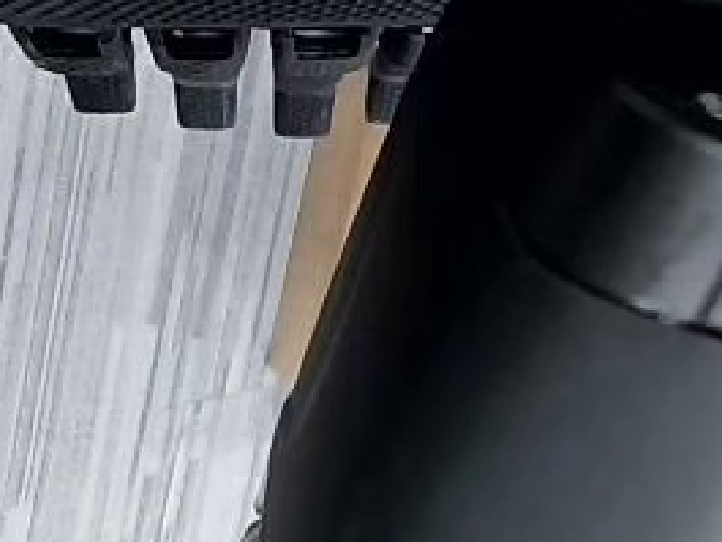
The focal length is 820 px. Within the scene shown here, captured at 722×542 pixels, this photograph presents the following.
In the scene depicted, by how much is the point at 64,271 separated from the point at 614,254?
2.831 ft

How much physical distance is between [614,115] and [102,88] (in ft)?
0.482

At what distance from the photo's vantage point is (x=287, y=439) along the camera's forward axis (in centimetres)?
7.7

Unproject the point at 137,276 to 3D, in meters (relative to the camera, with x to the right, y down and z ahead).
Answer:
(-0.263, 0.009, 0.954)

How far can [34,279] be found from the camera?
0.819 meters

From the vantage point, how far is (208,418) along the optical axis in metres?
1.172

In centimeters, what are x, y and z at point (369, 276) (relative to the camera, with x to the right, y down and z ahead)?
(0.1, 0.1, 6.7)

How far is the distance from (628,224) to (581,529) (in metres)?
0.024

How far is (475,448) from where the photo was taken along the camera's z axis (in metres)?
0.063

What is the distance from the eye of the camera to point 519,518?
0.211 ft

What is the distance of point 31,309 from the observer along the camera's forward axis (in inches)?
32.58

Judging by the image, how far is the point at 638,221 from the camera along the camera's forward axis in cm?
5.3

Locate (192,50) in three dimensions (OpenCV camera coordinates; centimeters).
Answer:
(-3.5, -4.6, 16.7)

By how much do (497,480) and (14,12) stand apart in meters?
0.082

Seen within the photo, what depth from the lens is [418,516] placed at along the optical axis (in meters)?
0.067

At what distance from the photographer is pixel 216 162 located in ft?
3.351

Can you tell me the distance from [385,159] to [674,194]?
2.3 centimetres

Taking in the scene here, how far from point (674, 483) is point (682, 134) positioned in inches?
1.04
